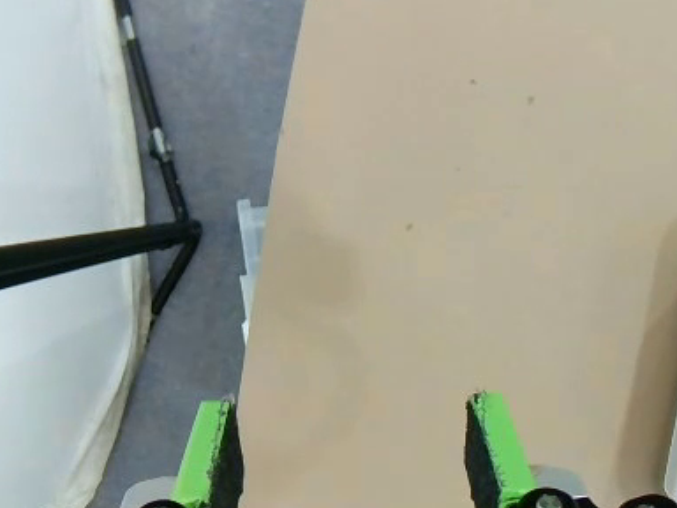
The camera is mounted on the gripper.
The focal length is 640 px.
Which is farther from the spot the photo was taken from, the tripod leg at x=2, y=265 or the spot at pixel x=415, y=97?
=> The tripod leg at x=2, y=265
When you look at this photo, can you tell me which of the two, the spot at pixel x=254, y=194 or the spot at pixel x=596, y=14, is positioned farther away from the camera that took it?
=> The spot at pixel x=254, y=194
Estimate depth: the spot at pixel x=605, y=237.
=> Approximately 33.2 cm
